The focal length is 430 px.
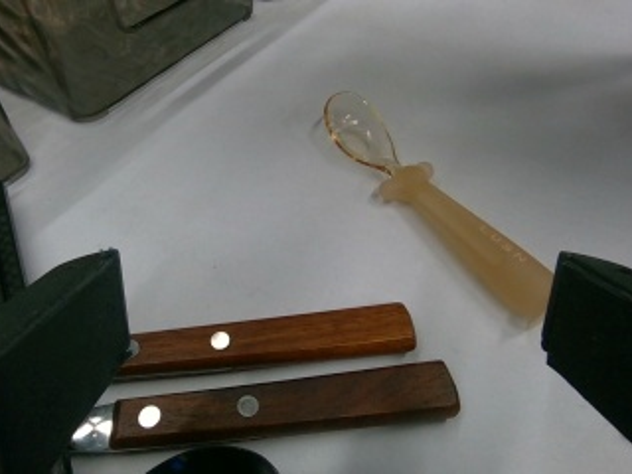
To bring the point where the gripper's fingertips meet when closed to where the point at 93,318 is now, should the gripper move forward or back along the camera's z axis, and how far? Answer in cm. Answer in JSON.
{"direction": "back", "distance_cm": 4.0}

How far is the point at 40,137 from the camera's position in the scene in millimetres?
194

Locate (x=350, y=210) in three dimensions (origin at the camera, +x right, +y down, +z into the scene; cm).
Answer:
(1.4, -1.1, 18.3)

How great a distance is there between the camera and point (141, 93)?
22.1 centimetres

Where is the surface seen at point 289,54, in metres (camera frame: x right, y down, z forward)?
(-0.017, -0.112, 0.261)

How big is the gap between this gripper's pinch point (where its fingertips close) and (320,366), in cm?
3.9

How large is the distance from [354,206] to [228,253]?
0.058m

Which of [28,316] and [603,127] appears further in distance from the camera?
[603,127]

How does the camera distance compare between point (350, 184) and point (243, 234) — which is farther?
point (350, 184)

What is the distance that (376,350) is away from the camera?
134 millimetres

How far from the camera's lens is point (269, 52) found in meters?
0.260

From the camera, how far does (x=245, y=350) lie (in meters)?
0.129

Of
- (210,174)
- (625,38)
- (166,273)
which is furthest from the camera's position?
(625,38)

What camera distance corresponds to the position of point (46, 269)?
0.151 m

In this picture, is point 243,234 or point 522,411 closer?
point 522,411

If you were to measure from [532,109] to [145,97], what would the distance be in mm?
212

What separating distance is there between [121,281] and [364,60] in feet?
0.742

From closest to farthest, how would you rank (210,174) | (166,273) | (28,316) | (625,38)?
(28,316) < (166,273) < (210,174) < (625,38)

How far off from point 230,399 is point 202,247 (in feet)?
0.211

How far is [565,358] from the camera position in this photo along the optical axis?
0.075 m

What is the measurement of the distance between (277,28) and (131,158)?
14.7 centimetres

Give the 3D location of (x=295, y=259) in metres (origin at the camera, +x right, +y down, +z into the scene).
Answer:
(-0.008, 0.009, 0.164)

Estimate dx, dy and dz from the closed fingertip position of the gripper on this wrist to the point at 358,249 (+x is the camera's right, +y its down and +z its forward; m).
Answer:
(0.012, -0.002, 0.056)

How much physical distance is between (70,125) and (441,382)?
7.78 inches

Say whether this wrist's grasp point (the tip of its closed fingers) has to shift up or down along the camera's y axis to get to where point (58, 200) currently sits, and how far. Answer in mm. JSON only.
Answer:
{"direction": "up", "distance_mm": 23}

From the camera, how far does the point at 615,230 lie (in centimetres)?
18.9

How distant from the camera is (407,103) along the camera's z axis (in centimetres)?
23.8
